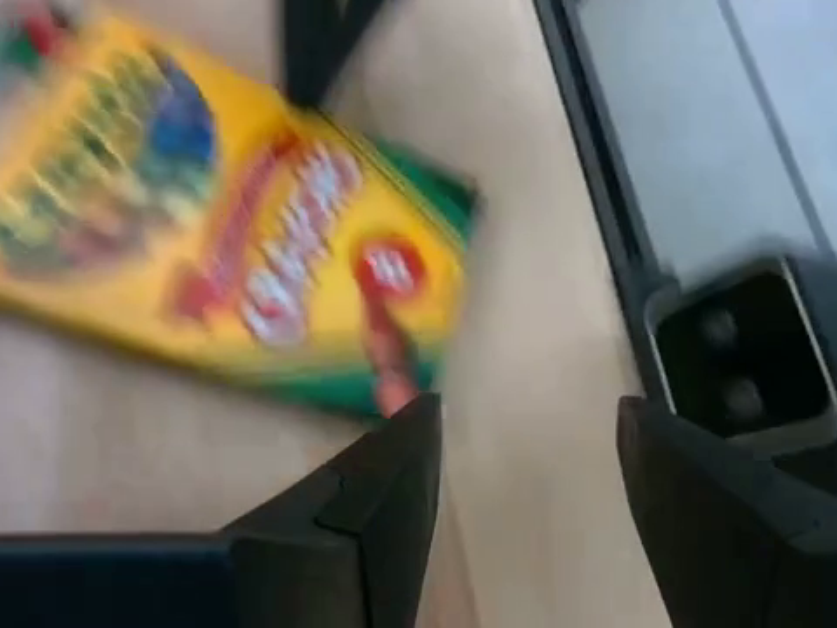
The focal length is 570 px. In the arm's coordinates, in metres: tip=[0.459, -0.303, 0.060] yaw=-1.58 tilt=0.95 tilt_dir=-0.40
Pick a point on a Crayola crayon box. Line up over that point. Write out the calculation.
Crayola crayon box: pixel (157, 210)
Going straight down, the gripper lands at: (461, 455)
Offset right in the image ≈ -0.074 m
Offset up in the image ≈ 0.037 m
Image right, in the arm's axes = (cos(yaw), sin(yaw)) = (cos(-1.58), sin(-1.58)) = (-0.009, -1.000)
Image up, in the arm's axes = (-sin(yaw), cos(yaw)) = (1.000, -0.009)
Move = offset right * image right + offset up * image up = -0.074 * (-0.009, -1.000) + 0.037 * (1.000, -0.009) = (0.038, 0.074) m
Target = tip + move = (0.459, -0.303) + (0.038, 0.074) = (0.497, -0.229) m
Distance to move = sqrt(0.038^2 + 0.074^2) = 0.083 m
Already lined up (within 0.02 m)? 0.083 >= 0.02, so no
